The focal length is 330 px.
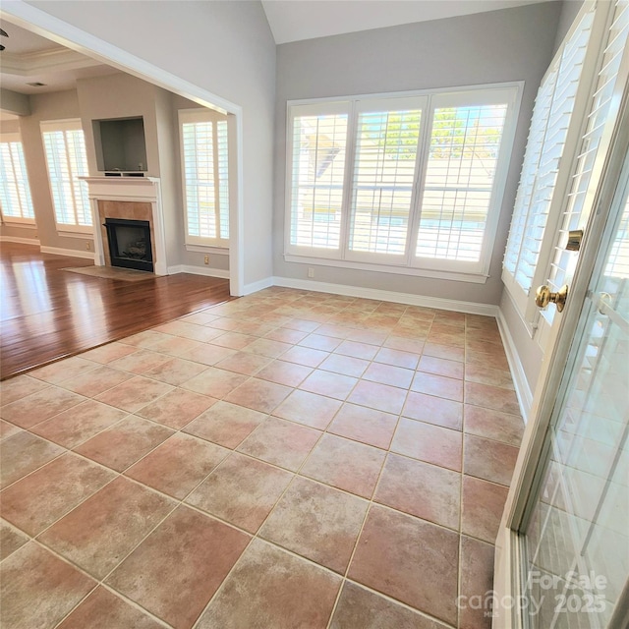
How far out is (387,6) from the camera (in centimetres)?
355

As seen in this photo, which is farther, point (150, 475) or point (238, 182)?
point (238, 182)

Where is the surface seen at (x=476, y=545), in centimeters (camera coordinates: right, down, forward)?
(59, 85, 122)

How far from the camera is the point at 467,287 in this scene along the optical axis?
4.04 m

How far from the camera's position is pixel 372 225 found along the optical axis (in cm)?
428

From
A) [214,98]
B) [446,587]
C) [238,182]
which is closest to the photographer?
[446,587]

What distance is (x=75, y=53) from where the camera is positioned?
174 inches

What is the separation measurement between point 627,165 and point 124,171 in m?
6.37

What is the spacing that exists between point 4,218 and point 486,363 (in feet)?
33.5

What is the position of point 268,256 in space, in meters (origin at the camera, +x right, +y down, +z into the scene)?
(-0.67, -0.86, 4.89)

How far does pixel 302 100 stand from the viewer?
426cm

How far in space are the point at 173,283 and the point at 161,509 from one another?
13.6 feet

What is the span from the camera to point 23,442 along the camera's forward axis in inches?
64.3

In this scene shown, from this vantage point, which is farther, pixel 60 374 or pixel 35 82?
pixel 35 82

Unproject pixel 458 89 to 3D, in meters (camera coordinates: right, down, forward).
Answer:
(1.54, -2.40, 3.57)

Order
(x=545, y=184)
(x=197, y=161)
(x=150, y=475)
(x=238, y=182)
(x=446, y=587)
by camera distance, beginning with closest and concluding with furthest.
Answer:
(x=446, y=587), (x=150, y=475), (x=545, y=184), (x=238, y=182), (x=197, y=161)

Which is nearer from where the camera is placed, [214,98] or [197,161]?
[214,98]

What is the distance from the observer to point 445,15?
348 centimetres

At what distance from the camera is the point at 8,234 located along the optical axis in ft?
25.6

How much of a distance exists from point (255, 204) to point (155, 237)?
201 cm

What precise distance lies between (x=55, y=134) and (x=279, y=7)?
487 centimetres

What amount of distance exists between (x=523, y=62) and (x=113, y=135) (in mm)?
6055

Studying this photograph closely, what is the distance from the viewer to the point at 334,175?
14.1 feet
